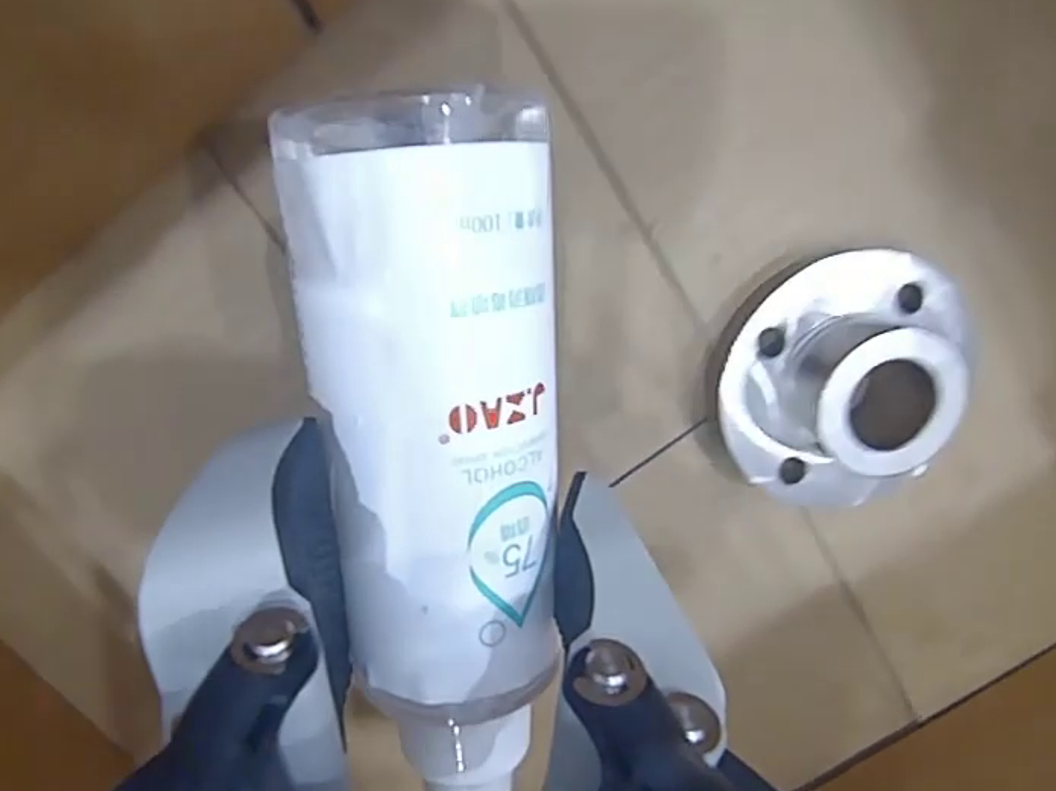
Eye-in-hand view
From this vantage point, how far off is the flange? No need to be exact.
roughly 14 cm
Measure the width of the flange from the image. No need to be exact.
roughly 5 cm
